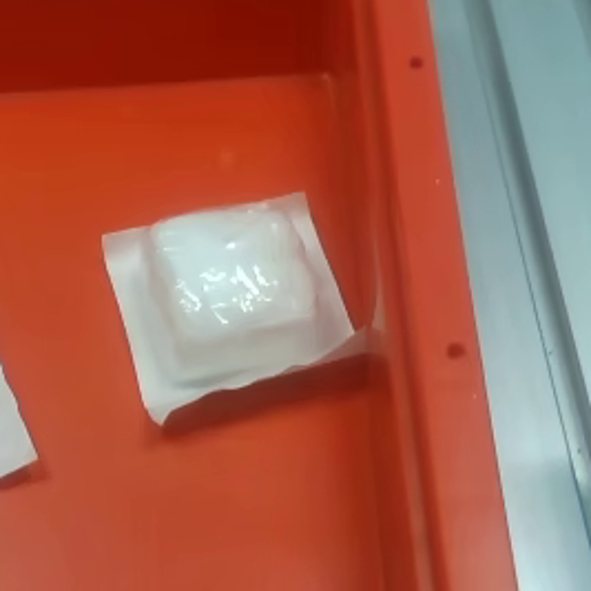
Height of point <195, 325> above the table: 23 mm
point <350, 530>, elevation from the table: 0 mm
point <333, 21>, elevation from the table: 33 mm
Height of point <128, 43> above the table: 23 mm
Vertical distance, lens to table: 362 mm
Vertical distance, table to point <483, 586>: 81 mm
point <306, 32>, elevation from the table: 23 mm
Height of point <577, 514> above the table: 0 mm
